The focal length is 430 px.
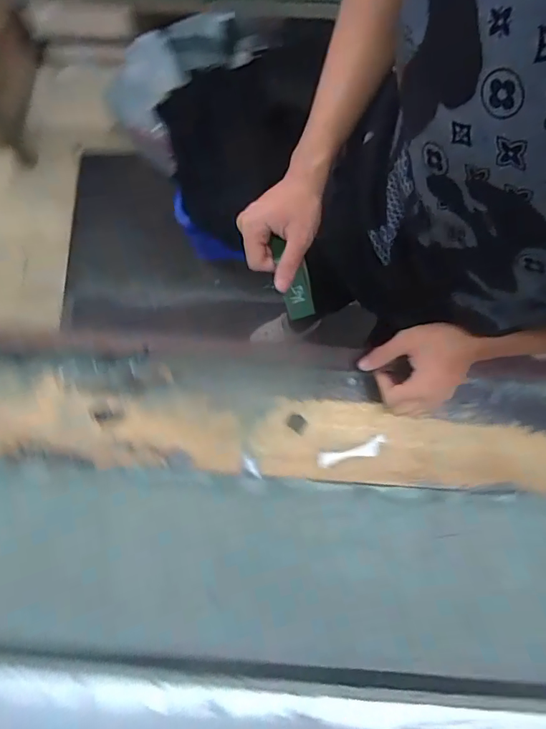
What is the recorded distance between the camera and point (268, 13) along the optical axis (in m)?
1.024

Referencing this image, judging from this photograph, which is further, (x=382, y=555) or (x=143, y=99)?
(x=143, y=99)

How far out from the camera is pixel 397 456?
0.560 meters

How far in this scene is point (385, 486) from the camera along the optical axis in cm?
55.0

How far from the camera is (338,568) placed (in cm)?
53.5

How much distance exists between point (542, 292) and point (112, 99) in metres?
1.652

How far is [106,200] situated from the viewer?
1.681m

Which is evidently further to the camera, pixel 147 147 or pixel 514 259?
pixel 147 147

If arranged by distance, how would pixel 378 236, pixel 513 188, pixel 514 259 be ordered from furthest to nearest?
pixel 378 236
pixel 514 259
pixel 513 188

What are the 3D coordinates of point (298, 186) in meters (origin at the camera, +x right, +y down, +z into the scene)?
(0.025, -0.176, 0.443)

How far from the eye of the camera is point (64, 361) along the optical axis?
559 millimetres

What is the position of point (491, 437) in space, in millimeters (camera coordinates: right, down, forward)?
(284, 99, 566)

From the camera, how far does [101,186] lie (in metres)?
1.683

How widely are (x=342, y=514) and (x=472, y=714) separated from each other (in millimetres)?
233

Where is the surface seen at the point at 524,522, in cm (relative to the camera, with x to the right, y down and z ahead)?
(31.8, 20.3, 54.7)

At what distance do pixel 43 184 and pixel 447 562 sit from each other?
7.082ft

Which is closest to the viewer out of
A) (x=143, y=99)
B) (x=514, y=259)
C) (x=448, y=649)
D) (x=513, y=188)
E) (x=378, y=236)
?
(x=513, y=188)

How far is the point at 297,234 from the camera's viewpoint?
44.6cm

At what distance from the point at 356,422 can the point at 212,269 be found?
1.205m

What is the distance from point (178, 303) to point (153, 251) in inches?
9.53

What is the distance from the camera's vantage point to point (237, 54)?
144.3cm

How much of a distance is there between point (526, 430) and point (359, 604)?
31.0cm
